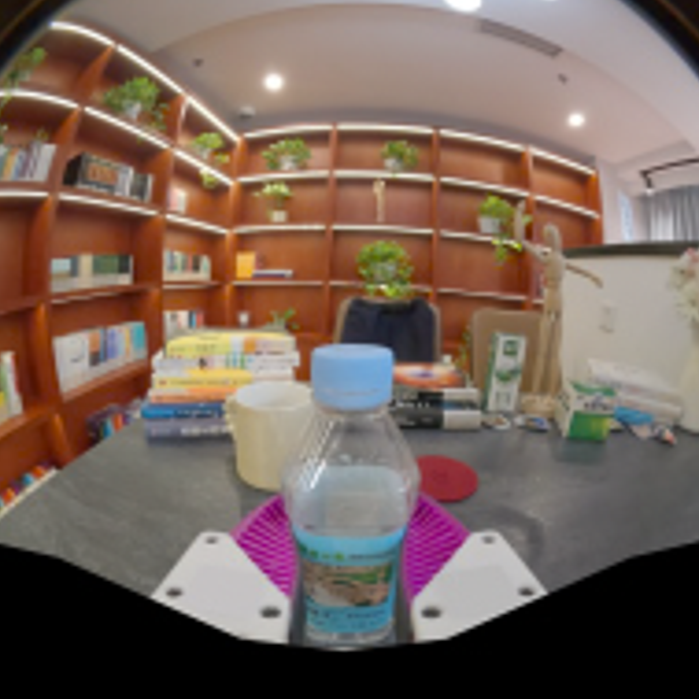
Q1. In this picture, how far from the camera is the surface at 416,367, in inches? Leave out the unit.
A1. 22.4

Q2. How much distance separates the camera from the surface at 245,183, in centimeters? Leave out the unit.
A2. 231.6

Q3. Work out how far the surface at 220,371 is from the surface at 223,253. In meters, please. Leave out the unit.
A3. 2.397

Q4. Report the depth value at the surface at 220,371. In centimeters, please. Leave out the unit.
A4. 43.3

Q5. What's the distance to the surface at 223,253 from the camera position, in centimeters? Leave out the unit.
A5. 249.9

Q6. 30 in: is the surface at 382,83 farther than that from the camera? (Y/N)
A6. Y.

